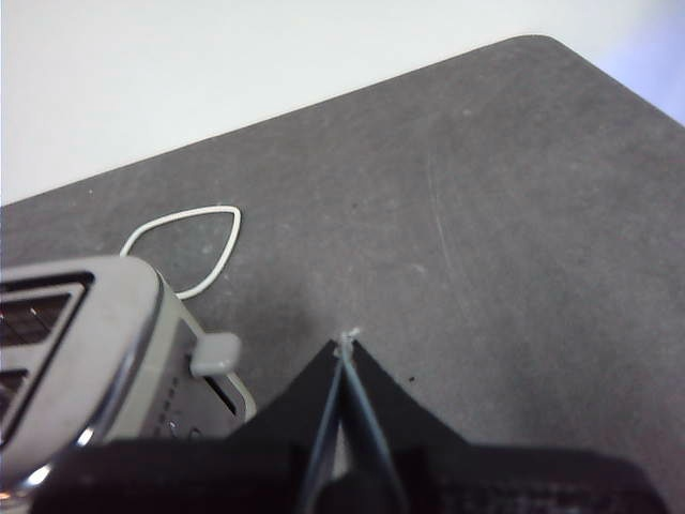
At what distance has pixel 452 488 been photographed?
5.4 cm

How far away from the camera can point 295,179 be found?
0.635 m

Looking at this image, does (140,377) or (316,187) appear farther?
(316,187)

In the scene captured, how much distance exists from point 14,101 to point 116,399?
64.4 centimetres

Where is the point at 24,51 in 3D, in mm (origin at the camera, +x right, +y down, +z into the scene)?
(-436, -272, 642)

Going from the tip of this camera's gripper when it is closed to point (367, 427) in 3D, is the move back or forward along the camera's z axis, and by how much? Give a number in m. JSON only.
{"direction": "back", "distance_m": 0.043}

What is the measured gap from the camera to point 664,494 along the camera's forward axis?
30.2cm

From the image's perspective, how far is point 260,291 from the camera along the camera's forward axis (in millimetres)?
507

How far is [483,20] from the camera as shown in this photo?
29.13 inches

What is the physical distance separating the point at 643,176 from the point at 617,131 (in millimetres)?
84

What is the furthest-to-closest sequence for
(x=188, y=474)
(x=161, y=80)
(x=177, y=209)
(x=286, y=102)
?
(x=286, y=102) → (x=161, y=80) → (x=177, y=209) → (x=188, y=474)

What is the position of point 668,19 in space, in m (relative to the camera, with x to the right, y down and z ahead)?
(0.514, -0.383, 0.778)

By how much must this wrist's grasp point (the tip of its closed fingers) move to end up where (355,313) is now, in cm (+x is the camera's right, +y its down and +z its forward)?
(0.5, 2.9, 32.3)

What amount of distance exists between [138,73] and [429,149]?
42.8 centimetres

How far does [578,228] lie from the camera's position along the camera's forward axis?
465 mm

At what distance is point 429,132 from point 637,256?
30.4 centimetres

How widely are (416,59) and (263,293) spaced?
0.475 meters

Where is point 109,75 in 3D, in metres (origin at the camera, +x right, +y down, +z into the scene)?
(-0.341, -0.255, 0.685)

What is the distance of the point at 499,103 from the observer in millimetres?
645

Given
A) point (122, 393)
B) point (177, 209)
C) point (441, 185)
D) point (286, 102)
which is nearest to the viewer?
point (122, 393)

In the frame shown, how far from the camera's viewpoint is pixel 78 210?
2.319 feet

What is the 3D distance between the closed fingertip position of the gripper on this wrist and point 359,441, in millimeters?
34

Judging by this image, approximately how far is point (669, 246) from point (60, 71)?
2.505 ft

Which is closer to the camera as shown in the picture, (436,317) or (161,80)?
(436,317)

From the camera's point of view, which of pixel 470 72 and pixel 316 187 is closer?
pixel 316 187

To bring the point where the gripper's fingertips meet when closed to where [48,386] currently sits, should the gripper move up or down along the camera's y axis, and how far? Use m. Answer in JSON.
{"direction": "down", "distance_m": 0.039}

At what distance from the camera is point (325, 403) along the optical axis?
0.093 meters
